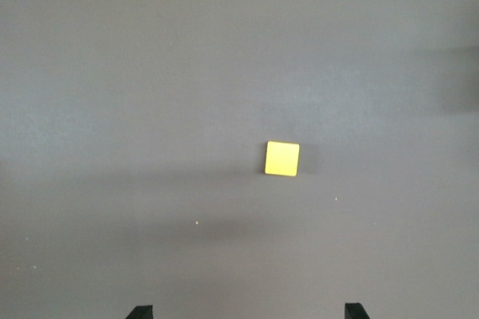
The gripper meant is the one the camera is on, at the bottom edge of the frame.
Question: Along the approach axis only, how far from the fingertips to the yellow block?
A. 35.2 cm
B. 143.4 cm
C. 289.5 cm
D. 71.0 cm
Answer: A.

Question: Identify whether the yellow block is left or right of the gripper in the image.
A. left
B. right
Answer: B.

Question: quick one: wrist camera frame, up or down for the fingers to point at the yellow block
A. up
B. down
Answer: A.

